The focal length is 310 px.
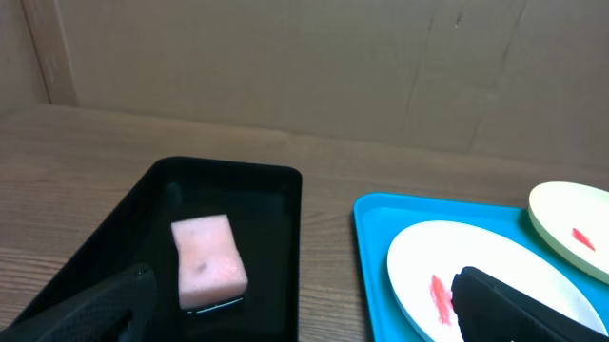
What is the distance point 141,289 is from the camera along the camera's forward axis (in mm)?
87

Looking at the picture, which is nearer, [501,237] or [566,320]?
[566,320]

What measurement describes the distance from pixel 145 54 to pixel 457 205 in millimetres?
604

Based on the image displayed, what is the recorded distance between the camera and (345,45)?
1.825 ft

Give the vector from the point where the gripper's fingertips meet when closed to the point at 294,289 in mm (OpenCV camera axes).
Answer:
(-9, 70, 176)

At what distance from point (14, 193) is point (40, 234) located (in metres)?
0.100

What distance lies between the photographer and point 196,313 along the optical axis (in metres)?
0.261

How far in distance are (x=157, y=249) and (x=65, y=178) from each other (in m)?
0.206

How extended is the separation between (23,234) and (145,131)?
0.913 ft

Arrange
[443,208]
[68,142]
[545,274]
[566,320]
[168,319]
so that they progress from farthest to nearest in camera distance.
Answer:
[68,142], [443,208], [545,274], [168,319], [566,320]

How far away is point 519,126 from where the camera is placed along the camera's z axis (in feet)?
1.989

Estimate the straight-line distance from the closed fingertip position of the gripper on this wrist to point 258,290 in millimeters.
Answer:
212

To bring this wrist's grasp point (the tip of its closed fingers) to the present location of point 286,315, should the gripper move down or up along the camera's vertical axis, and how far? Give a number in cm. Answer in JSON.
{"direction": "down", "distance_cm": 9.2}

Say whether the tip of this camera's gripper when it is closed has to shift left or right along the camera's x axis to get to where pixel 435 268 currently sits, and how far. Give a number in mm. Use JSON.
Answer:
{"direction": "right", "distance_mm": 141}

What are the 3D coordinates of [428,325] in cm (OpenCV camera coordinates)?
(10.9, 13.6, 27.1)

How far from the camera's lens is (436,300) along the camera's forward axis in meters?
0.295

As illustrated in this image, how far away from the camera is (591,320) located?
27.5 cm

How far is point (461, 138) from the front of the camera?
2.051 feet

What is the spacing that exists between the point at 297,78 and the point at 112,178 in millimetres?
353

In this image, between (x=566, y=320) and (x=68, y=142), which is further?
(x=68, y=142)

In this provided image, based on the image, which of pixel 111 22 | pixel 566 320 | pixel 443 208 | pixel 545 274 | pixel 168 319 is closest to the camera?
pixel 566 320

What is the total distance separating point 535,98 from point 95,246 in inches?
28.46

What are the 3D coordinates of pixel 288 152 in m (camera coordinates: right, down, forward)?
(-0.030, -0.035, 0.548)

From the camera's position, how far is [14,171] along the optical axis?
41.1 cm

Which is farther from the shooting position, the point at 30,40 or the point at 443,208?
the point at 30,40

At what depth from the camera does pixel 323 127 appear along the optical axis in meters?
0.632

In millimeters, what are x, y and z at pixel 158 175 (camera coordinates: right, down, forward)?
(-185, 4, 388)
